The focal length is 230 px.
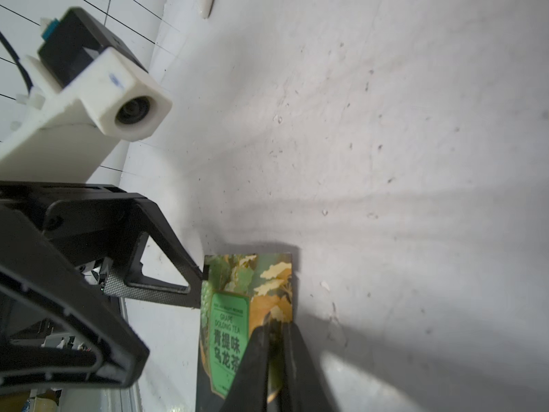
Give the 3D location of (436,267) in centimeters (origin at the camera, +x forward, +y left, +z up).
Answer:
(6.3, -4.5, -1.6)

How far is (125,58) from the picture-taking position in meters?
0.111

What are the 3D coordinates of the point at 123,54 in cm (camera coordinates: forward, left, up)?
(11.3, 7.4, 6.9)

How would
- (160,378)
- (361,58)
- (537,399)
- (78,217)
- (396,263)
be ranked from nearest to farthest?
(537,399) < (396,263) < (361,58) < (78,217) < (160,378)

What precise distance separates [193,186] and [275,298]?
0.425 feet

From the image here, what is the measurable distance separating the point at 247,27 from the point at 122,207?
0.497ft

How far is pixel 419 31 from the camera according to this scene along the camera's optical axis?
0.077m

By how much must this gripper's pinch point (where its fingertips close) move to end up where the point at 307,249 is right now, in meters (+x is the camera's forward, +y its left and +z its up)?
(0.004, -0.013, 0.033)

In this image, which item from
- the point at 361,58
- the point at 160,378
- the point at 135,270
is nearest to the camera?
the point at 361,58

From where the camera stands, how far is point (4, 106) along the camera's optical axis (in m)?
0.457

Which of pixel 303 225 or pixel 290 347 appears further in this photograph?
pixel 303 225

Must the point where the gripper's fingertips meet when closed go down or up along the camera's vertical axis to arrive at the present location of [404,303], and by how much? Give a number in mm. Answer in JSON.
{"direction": "up", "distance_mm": 23}

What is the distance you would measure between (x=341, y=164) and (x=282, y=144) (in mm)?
39

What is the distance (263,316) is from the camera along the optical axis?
0.106m

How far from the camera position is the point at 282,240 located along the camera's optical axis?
110 millimetres

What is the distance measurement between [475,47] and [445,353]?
0.259ft

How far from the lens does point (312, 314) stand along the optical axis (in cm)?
9.3

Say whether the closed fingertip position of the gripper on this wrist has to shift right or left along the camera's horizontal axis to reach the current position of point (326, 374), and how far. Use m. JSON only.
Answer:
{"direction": "right", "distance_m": 0.018}

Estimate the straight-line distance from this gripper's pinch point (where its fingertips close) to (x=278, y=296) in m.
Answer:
0.015

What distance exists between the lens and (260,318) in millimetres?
107

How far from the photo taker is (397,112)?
77 mm

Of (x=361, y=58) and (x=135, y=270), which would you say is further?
(x=135, y=270)

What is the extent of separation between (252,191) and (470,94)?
99 millimetres

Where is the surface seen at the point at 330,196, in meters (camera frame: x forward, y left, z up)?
(0.092, -0.022, 0.003)

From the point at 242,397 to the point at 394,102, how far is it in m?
0.096

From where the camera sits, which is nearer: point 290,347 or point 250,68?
point 290,347

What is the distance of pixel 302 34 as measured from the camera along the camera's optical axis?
0.123 m
